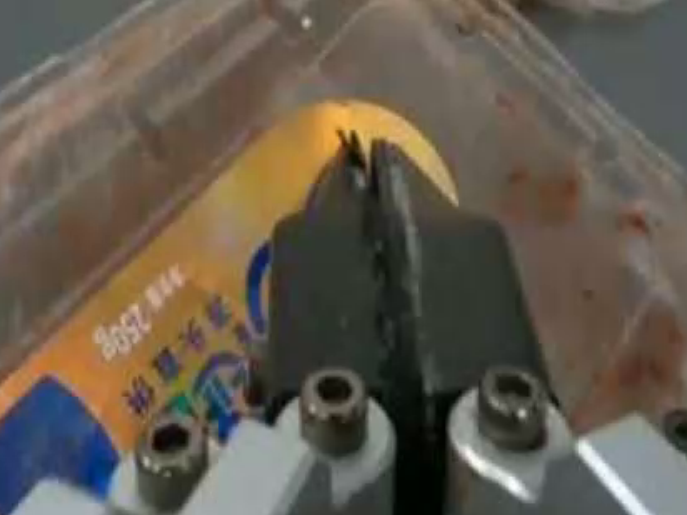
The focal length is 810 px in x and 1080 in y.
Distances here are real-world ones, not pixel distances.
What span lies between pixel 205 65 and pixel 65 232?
0.157 ft

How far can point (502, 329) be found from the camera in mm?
107

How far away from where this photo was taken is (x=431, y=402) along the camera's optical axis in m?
0.099

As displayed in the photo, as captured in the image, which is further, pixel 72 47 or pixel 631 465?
pixel 72 47

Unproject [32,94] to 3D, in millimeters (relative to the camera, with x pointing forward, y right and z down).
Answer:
(173, -68, -27)

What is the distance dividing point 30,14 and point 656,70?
0.158m

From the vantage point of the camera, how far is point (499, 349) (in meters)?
0.105

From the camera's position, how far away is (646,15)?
22.4cm

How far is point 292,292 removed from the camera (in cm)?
11.6

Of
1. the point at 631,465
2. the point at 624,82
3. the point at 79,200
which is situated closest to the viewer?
the point at 631,465

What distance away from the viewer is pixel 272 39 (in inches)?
7.58

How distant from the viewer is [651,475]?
80 millimetres

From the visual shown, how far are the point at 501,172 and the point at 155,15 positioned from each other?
0.280ft

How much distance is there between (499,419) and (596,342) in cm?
7.9

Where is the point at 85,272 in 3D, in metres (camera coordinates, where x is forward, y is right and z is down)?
(0.150, -0.048, 0.002)

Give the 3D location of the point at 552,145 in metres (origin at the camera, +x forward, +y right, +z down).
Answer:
(0.189, 0.048, -0.020)

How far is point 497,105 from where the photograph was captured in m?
0.192

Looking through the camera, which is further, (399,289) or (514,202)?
(514,202)

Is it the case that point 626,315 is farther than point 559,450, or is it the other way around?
point 626,315

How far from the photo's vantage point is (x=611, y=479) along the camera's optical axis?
7.9 centimetres

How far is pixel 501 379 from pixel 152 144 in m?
0.099

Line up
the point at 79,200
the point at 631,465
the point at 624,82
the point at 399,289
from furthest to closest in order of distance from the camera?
the point at 624,82
the point at 79,200
the point at 399,289
the point at 631,465

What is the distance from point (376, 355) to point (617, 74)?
132mm
